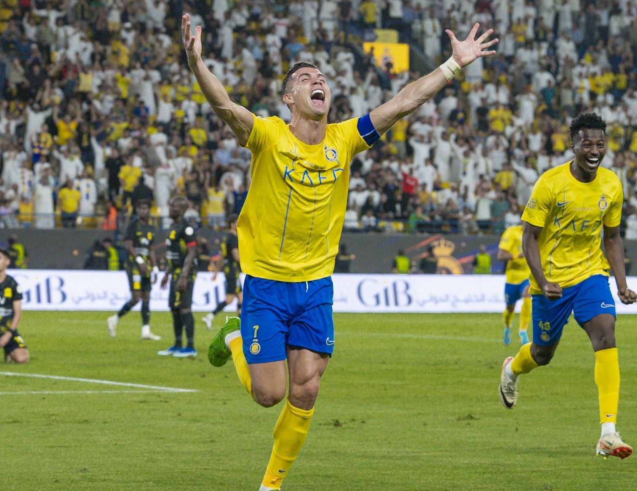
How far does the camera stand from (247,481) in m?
8.58

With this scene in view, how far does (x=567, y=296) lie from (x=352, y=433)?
2.12 m

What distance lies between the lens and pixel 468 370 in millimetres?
17162

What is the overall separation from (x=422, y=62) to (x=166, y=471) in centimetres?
3192

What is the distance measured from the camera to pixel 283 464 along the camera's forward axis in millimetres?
7526

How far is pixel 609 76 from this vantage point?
39862 millimetres

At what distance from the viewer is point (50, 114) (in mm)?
31209

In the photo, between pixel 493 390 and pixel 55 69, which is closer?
pixel 493 390

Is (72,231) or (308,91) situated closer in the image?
(308,91)

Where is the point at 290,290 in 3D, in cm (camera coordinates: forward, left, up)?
(750, 16, -25)

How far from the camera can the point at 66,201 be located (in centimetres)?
2970

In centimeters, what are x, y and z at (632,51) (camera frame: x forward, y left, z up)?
(4157, -980, 605)

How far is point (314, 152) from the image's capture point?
7553 mm

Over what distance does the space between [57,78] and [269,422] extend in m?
21.9

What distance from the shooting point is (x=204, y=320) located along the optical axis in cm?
2315

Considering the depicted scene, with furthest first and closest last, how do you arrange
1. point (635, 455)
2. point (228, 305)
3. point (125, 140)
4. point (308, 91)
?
point (125, 140), point (228, 305), point (635, 455), point (308, 91)

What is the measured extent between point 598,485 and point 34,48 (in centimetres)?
2603

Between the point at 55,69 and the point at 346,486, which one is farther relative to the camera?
the point at 55,69

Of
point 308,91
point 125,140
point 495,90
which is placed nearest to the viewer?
point 308,91

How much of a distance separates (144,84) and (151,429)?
22.4m

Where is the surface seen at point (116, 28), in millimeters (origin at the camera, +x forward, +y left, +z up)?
(34120, 5187, 5565)

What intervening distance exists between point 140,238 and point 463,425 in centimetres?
962

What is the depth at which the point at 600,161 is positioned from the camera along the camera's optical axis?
1035 cm
